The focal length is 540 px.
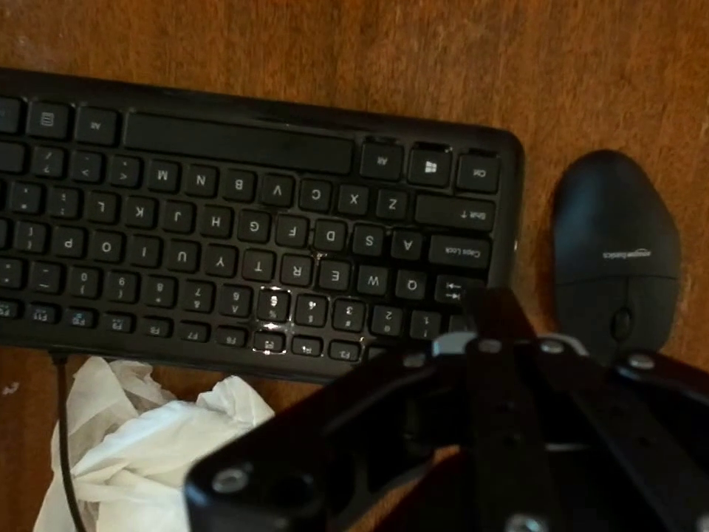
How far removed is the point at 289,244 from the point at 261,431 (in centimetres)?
17.4

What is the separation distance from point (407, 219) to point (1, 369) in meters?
0.234

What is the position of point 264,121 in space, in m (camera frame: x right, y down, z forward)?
(-0.044, -0.071, 0.268)

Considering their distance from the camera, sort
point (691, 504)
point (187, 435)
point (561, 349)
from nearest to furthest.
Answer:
point (691, 504)
point (561, 349)
point (187, 435)

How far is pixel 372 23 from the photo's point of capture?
0.894 feet

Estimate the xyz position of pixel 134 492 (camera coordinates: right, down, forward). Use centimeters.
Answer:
(-11.5, 11.9, 29.1)

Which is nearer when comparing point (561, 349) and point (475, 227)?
point (561, 349)

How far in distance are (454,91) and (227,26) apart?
119 millimetres

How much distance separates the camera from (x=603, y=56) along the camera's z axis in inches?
10.42

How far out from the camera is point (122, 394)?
292 mm

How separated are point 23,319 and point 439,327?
206 millimetres

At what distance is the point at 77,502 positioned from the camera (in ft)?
0.977

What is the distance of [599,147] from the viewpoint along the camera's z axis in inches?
10.63

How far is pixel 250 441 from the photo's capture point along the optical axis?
95 millimetres

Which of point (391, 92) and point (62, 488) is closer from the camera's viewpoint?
point (391, 92)

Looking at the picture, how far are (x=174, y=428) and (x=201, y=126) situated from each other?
0.153 m

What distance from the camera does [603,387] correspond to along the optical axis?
3.99 inches

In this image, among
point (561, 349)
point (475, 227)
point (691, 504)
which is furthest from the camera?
point (475, 227)

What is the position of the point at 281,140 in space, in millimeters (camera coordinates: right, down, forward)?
(-35, -61, 266)

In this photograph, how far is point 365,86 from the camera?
0.906 feet

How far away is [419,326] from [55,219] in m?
0.187

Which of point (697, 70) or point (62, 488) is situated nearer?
point (697, 70)

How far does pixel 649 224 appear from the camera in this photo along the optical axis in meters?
0.247
